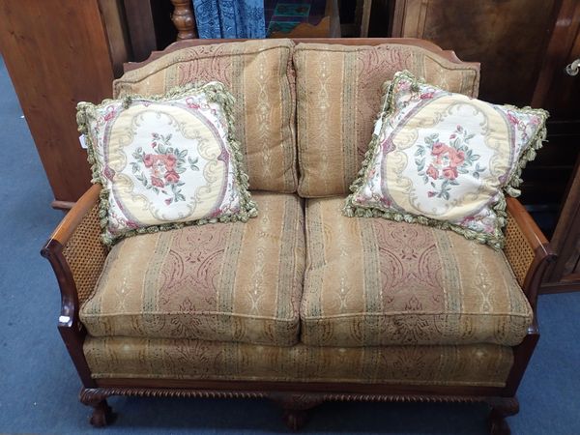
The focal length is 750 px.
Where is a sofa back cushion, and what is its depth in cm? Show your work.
Location: (250, 94)
Edge pixels: (173, 51), (295, 140)
Span in the image = sqrt((295 - 173)**2 + (140 - 51)**2) = 151 px
Actual span ~ 44.4 cm
Depth = focal length * actual span / span in the image = 750 * 44.4 / 151 = 220.5 cm
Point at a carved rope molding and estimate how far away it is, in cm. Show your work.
Location: (277, 395)
Edge pixels: (80, 391), (513, 399)
Span in the image = sqrt((513 - 80)**2 + (399 - 391)**2) = 433 px
Actual span ~ 119.5 cm
Depth = focal length * actual span / span in the image = 750 * 119.5 / 433 = 207.0 cm
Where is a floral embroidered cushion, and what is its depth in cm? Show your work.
Location: (445, 160)
Edge pixels: (360, 172), (539, 147)
Span in the image = sqrt((539 - 360)**2 + (172 - 147)**2) = 181 px
Actual span ~ 49.8 cm
Depth = focal length * actual span / span in the image = 750 * 49.8 / 181 = 206.4 cm
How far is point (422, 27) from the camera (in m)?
2.485
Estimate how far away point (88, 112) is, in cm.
208.2
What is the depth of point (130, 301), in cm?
194.4
